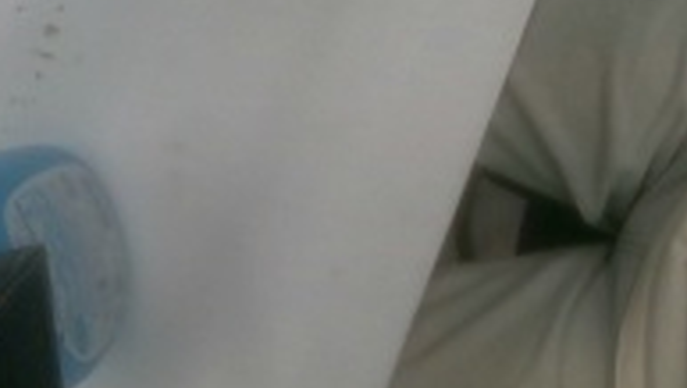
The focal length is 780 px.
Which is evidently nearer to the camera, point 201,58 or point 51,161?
point 51,161

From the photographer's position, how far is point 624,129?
0.474 m

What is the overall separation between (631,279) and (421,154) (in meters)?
0.212

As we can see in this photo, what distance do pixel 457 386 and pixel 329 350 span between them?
171 millimetres

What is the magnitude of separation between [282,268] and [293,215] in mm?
24

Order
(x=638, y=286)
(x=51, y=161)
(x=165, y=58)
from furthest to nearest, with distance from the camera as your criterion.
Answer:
(x=638, y=286)
(x=165, y=58)
(x=51, y=161)

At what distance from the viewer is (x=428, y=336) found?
1.619 feet

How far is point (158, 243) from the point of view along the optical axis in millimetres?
328

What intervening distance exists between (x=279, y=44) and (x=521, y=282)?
0.262 metres

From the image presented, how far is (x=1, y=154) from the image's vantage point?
275 mm

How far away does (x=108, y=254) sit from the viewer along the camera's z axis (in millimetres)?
311

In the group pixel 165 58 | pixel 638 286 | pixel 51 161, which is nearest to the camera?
pixel 51 161

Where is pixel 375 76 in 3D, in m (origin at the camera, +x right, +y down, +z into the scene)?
(0.013, -0.049, 0.327)

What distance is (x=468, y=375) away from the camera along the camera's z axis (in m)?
0.483

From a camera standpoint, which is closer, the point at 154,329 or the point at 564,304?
the point at 154,329

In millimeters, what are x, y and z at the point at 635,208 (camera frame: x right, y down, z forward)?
(185, 10, 501)

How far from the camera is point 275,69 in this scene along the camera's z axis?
1.060 ft

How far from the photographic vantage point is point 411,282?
339mm

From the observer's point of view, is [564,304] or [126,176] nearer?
[126,176]

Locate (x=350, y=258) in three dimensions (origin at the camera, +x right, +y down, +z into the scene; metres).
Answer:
(0.003, 0.028, 0.336)

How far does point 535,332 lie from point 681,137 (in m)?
0.145

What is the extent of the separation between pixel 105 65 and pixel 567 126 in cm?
29.1

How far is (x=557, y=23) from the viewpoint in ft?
1.534
